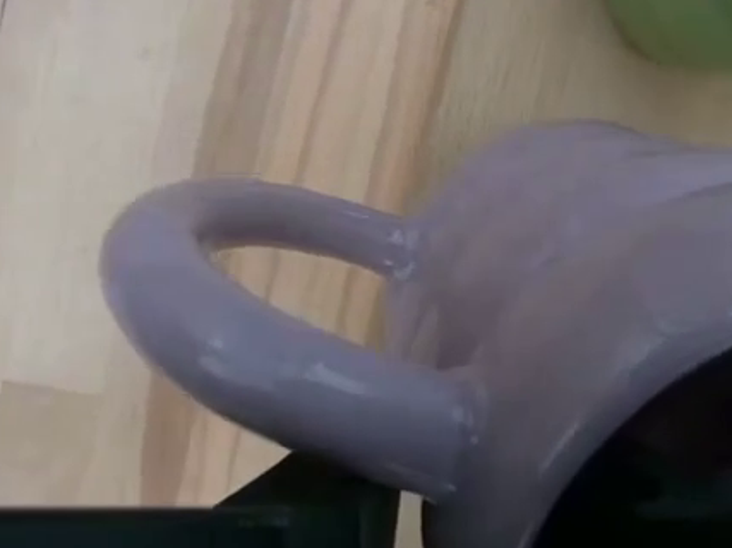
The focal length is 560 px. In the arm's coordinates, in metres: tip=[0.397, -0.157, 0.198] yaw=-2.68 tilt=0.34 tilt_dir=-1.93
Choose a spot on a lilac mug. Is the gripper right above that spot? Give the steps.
Lilac mug: pixel (662, 293)
Spot straight below the gripper: (332, 280)
Gap right in the picture: about 0.012 m
Gap up in the picture: about 0.023 m, ignoring height (the point only appears below the landing spot because of the viewpoint)
Picture right, in the arm's axes = (cos(yaw), sin(yaw)) = (cos(-2.68), sin(-2.68)) = (-0.895, -0.445)
Picture up, in the arm's axes = (-sin(yaw), cos(yaw)) = (0.445, -0.895)
Move = gap right * picture right + gap up * picture up = 0.012 * (-0.895, -0.445) + 0.023 * (0.445, -0.895) = (-0.001, -0.026) m
New position = tip + move = (0.397, -0.157) + (-0.001, -0.026) = (0.396, -0.183) m
Distance to move = sqrt((-0.001)^2 + (-0.026)^2) = 0.026 m
Lined up (within 0.02 m)? 0.026 >= 0.02, so no
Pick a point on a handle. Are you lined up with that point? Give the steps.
Handle: pixel (354, 405)
Spot straight below the gripper: (332, 280)
Gap right in the picture: about -0.026 m, ignoring height (the point only appears right of the landing spot because of the viewpoint)
Gap up in the picture: about 0.009 m, ignoring height (the point only appears below the landing spot because of the viewpoint)
Picture right, in the arm's axes = (cos(yaw), sin(yaw)) = (cos(-2.68), sin(-2.68)) = (-0.895, -0.445)
Picture up, in the arm's axes = (-sin(yaw), cos(yaw)) = (0.445, -0.895)
Move = gap right * picture right + gap up * picture up = -0.026 * (-0.895, -0.445) + 0.009 * (0.445, -0.895) = (0.027, 0.004) m
New position = tip + move = (0.397, -0.157) + (0.027, 0.004) = (0.424, -0.153) m
Distance to move = sqrt(0.027^2 + 0.004^2) = 0.027 m
Lined up (within 0.02 m)? 0.027 >= 0.02, so no
